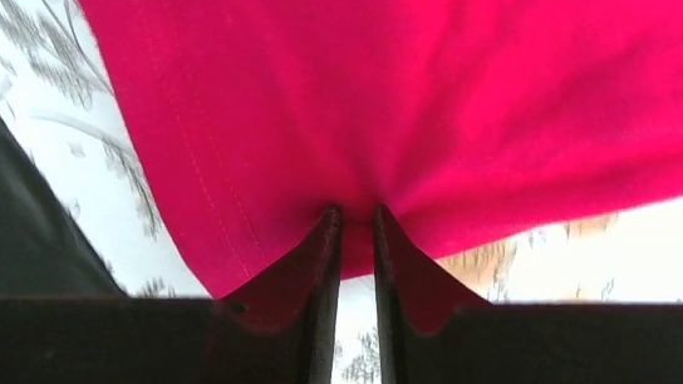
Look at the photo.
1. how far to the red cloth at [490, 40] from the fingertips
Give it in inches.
2.5 inches.
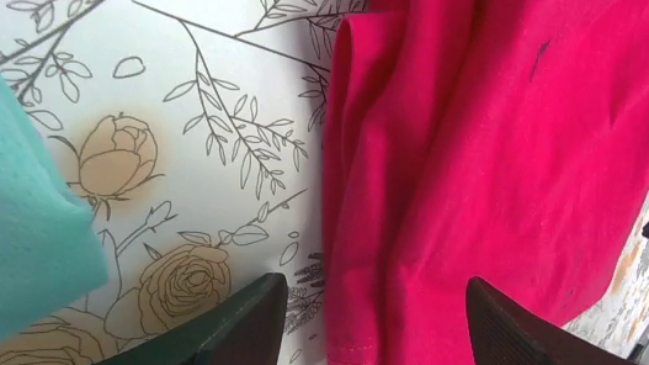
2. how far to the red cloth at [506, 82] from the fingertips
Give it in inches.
2.8 inches.
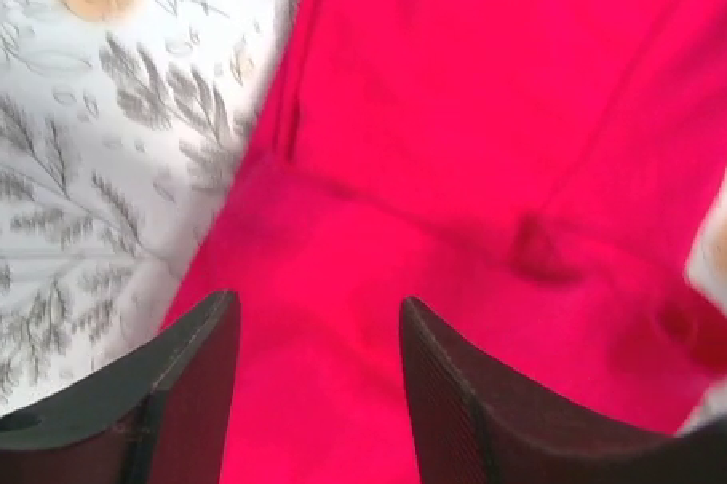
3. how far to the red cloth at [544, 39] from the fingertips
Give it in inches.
6.2 inches.
